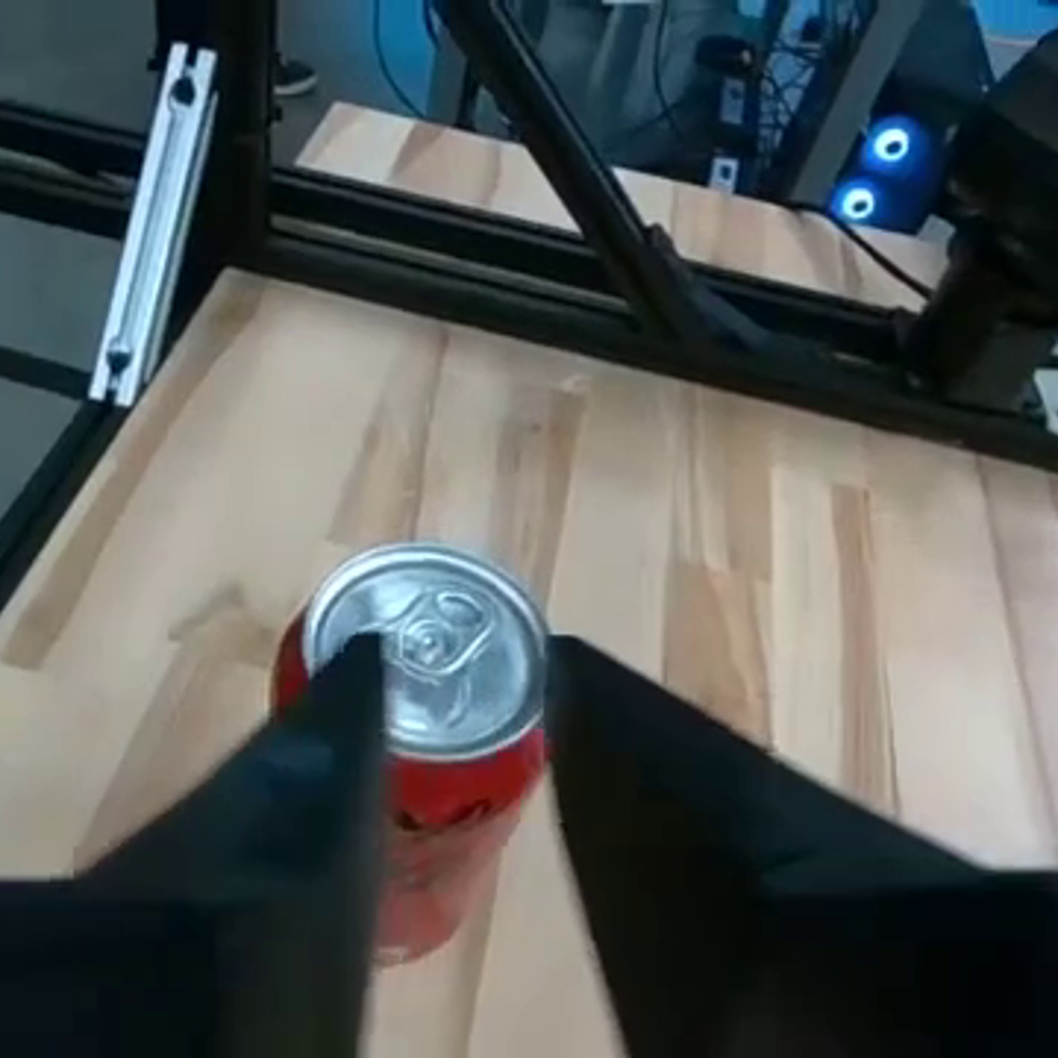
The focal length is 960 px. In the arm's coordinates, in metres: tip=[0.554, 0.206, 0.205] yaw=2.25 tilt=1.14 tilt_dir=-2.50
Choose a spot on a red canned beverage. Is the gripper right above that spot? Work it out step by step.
Red canned beverage: at (418, 592)
Going straight down, the gripper lands: below the image
Offset right in the image: about 0.000 m
Offset up in the image: about 0.073 m
Image right, in the arm's axes = (cos(yaw), sin(yaw)) = (cos(2.25), sin(2.25)) = (-0.628, 0.778)
Image up, in the arm's axes = (-sin(yaw), cos(yaw)) = (-0.778, -0.628)
Move = offset right * image right + offset up * image up = 0.000 * (-0.628, 0.778) + 0.073 * (-0.778, -0.628) = (-0.057, -0.046) m
Goal = tip + move = (0.554, 0.206) + (-0.057, -0.046) = (0.497, 0.160) m
Length of the move = sqrt((-0.057)^2 + (-0.046)^2) = 0.073 m
Lined up (within 0.02 m)? 0.073 >= 0.02, so no
